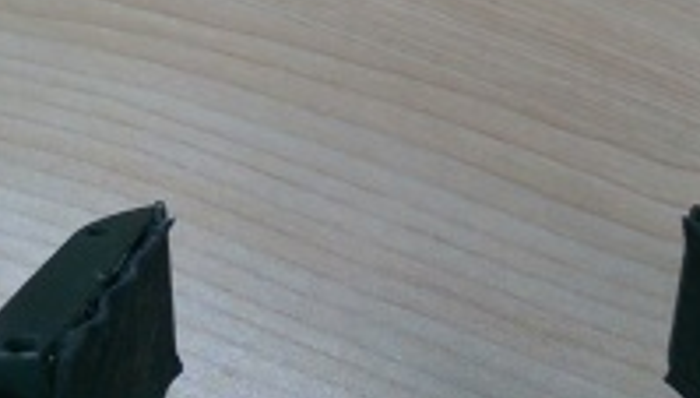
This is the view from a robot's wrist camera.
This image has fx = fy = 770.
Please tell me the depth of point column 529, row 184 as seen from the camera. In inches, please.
around 6.3 inches
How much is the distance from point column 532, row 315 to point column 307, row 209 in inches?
around 2.0 inches
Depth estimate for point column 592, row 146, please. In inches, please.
around 6.6 inches
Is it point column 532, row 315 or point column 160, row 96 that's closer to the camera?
point column 532, row 315
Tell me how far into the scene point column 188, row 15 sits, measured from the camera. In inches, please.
around 7.4 inches
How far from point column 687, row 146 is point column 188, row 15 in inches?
around 4.7 inches
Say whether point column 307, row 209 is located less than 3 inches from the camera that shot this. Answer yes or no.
no
